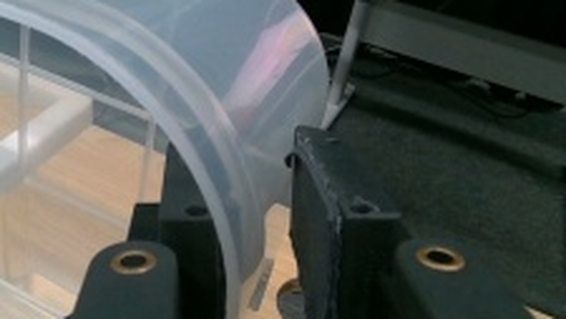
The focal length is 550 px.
The spot at pixel x=537, y=237 lies at roughly 5.0 feet from the camera.
The estimated depth of the spot at pixel x=343, y=74 from the camera is 5.6 feet.
Seen from the camera, the spot at pixel x=441, y=3 lies at a depth of 6.0 feet.
Of the spot at pixel x=466, y=139 and the spot at pixel x=360, y=249, the one with the larger depth is the spot at pixel x=466, y=139.
A string stretched from the spot at pixel x=466, y=139 to the spot at pixel x=360, y=249 would measure 6.0 feet.
From the spot at pixel x=441, y=3 to the spot at pixel x=537, y=237 it is 2.6 feet.
Looking through the camera, the spot at pixel x=534, y=139 is about 6.2 feet away.
Seen from the camera, the spot at pixel x=358, y=61 lies at a depth of 6.9 feet.
